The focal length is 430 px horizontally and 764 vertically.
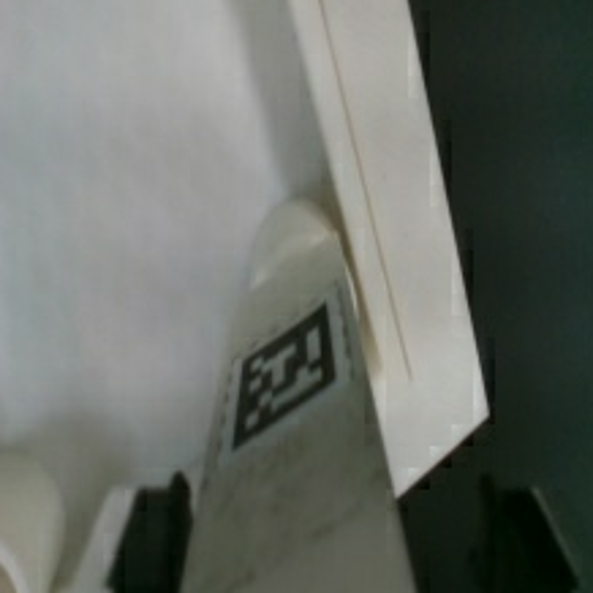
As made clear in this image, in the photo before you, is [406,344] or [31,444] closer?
[406,344]

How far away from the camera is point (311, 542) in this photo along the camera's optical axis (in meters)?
0.06

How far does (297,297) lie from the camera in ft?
0.35

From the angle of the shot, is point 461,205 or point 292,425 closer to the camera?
point 292,425

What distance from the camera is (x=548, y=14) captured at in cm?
14.6

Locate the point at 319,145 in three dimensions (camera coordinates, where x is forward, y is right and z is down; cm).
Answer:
(14.6, 0.8, -2.9)

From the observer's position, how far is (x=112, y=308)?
0.15 metres

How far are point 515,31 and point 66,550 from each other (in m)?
0.19

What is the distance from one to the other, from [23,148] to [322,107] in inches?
3.81

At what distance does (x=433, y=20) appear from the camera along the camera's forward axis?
14.2 cm

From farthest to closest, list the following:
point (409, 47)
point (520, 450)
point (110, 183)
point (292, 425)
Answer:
1. point (520, 450)
2. point (110, 183)
3. point (409, 47)
4. point (292, 425)

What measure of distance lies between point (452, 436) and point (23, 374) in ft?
0.49

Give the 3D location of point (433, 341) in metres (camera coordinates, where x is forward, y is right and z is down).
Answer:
(0.135, 0.043, 0.008)

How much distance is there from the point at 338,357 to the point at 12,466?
138 millimetres

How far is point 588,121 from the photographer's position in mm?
154

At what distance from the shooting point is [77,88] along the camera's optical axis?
0.14 m

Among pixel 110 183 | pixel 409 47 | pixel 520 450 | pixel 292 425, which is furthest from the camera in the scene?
pixel 520 450

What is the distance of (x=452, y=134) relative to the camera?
0.15 meters

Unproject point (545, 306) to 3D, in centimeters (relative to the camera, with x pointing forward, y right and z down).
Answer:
(16.7, 9.7, 0.2)

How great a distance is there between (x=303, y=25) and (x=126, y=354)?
0.09m

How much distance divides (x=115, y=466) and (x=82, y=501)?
0.049ft

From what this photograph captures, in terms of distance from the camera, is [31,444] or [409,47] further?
[31,444]

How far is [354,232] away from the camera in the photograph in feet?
0.41
